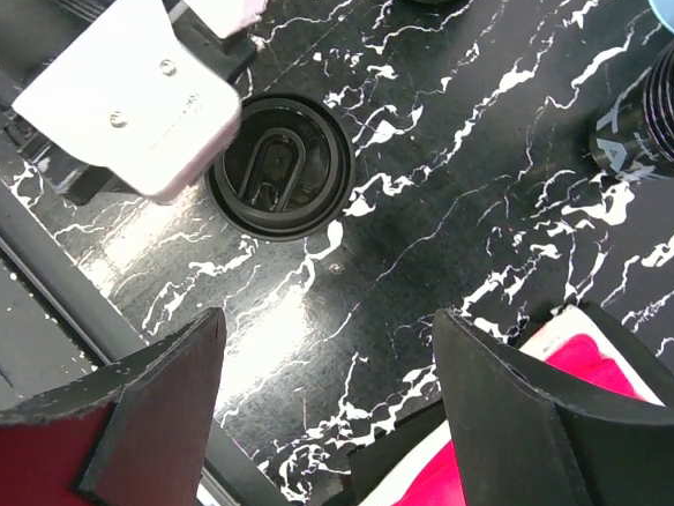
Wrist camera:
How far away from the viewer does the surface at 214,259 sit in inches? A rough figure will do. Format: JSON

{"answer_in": 14}

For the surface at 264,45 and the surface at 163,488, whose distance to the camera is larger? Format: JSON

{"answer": "surface at 264,45"}

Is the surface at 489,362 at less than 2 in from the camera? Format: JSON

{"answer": false}

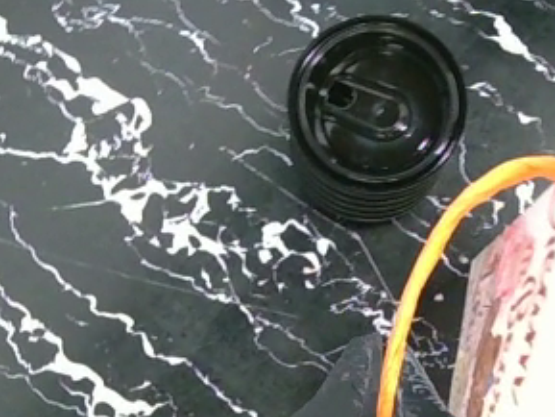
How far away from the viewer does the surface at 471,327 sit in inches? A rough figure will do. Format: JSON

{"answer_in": 15}

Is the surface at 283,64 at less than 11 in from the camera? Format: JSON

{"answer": false}

